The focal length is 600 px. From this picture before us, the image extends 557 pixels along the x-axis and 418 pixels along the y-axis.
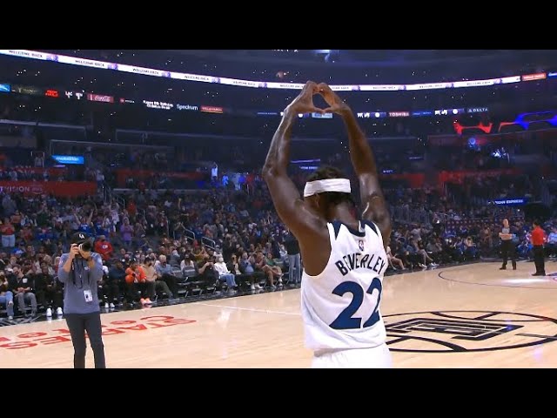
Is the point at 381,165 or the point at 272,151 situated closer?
the point at 272,151

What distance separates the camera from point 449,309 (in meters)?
9.90

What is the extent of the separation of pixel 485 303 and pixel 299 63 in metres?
20.7

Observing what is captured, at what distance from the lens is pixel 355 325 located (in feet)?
7.27

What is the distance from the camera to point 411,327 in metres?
8.22

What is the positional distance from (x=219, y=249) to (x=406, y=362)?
32.8 feet

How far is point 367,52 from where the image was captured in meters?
30.3

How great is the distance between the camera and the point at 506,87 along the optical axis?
105ft

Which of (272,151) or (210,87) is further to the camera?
(210,87)

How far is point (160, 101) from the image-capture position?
26.5 m

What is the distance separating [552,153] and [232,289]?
21.8 m

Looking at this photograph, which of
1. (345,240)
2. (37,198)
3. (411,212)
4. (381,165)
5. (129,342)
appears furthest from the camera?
(381,165)

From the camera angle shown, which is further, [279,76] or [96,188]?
[279,76]

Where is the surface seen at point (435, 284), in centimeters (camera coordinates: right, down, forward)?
(360, 172, 1373)

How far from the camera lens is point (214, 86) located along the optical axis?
2792 centimetres

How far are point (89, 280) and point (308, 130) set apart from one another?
2668 centimetres

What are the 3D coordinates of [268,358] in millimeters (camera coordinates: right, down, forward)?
(-113, 1678, 6746)

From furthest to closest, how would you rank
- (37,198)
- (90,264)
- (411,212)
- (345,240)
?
(411,212)
(37,198)
(90,264)
(345,240)

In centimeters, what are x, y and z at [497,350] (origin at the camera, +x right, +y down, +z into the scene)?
(243, 157, 665)

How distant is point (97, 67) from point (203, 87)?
611cm

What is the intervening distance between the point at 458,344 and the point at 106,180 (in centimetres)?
1568

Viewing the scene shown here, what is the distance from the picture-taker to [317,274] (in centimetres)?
215

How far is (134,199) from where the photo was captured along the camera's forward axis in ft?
64.0
